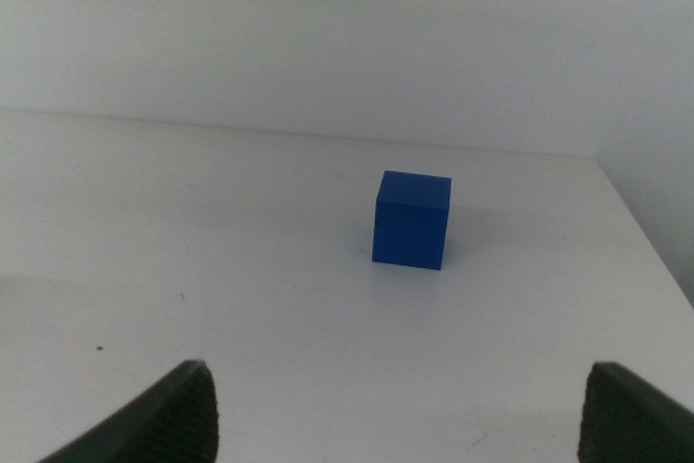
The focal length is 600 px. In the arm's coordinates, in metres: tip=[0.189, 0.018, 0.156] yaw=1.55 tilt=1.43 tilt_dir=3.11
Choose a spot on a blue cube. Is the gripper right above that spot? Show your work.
Blue cube: pixel (414, 195)
Going straight down, the gripper lands: below the picture
Error right in the picture ≈ 0.030 m
Error up in the picture ≈ 0.303 m
Picture right, in the arm's axes = (cos(yaw), sin(yaw)) = (cos(1.55), sin(1.55)) = (0.021, 1.000)
Picture up, in the arm's axes = (-sin(yaw), cos(yaw)) = (-1.000, 0.021)
Move = error right · picture right + error up · picture up = 0.030 · (0.021, 1.000) + 0.303 · (-1.000, 0.021) = (-0.302, 0.036) m
New position = tip + move = (0.189, 0.018) + (-0.302, 0.036) = (-0.113, 0.054) m
Distance to move = √((-0.302)² + 0.036²) = 0.304 m
Lined up (within 0.02 m)? 0.304 ≥ 0.02, so no
